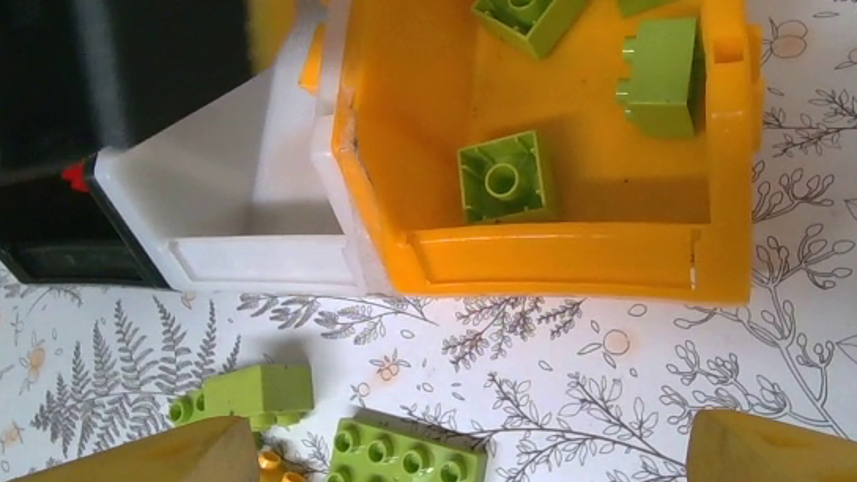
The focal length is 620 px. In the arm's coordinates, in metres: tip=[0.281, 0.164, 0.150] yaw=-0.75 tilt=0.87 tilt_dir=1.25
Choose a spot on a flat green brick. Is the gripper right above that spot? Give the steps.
Flat green brick: at (408, 476)
Where the gripper would land: (646, 425)
Offset right in the image ≈ -0.086 m
Offset up in the image ≈ -0.017 m
Image right, in the arm's axes = (cos(yaw), sin(yaw)) = (cos(-0.75), sin(-0.75)) = (0.732, -0.682)
Image up, in the arm's axes = (-sin(yaw), cos(yaw)) = (0.682, 0.732)
Move = offset right × image right + offset up × image up = -0.086 × (0.732, -0.682) + (-0.017) × (0.682, 0.732) = (-0.075, 0.046) m
Goal = tip + move = (0.281, 0.164) + (-0.075, 0.046) = (0.206, 0.210) m
Distance to move = √((-0.075)² + 0.046²) = 0.088 m
Lined up (within 0.02 m)? 0.088 ≥ 0.02, so no
